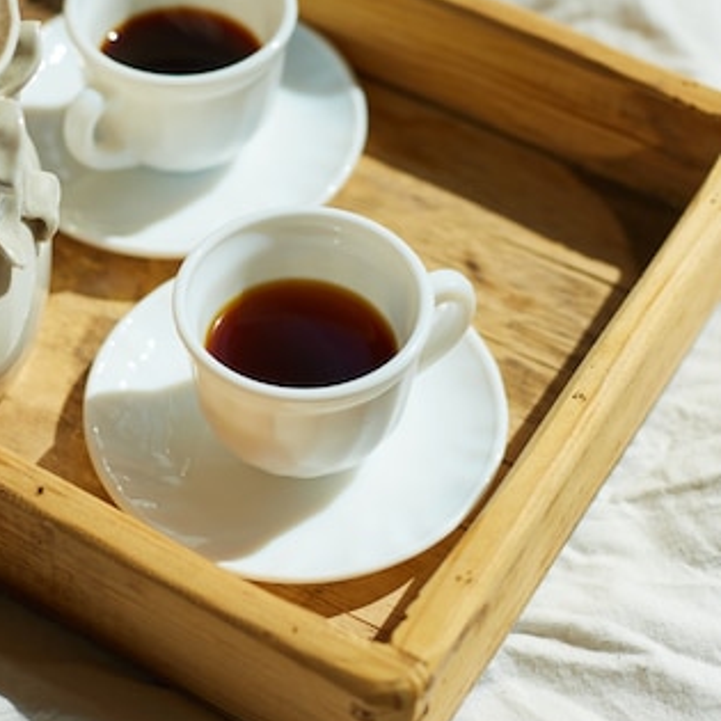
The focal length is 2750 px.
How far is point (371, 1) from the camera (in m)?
1.042
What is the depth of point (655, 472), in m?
0.987
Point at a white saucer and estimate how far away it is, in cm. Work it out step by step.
Position in the image: (287, 511)
Edges: (85, 438), (484, 488)
Size in pixels = sqrt((484 - 85)**2 + (488 - 438)**2) = 402 px
Actual size ~ 13.3 cm
Distance from the camera = focal length * actual size / size in pixels = 2750 * 13.3 / 402 = 91.0 cm
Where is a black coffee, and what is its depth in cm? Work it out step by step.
Position in the image: (300, 333)
Edges: (209, 330), (394, 337)
Size in pixels = sqrt((394 - 209)**2 + (337 - 330)**2) = 185 px
Actual size ~ 6.1 cm
Distance from the camera = focal length * actual size / size in pixels = 2750 * 6.1 / 185 = 90.7 cm
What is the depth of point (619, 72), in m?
1.000
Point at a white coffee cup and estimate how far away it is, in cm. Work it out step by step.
Position in the image: (333, 403)
Edges: (207, 417), (417, 257)
Size in pixels = sqrt((417 - 207)**2 + (417 - 257)**2) = 264 px
Actual size ~ 8.6 cm
Distance from the camera = focal length * actual size / size in pixels = 2750 * 8.6 / 264 = 89.6 cm
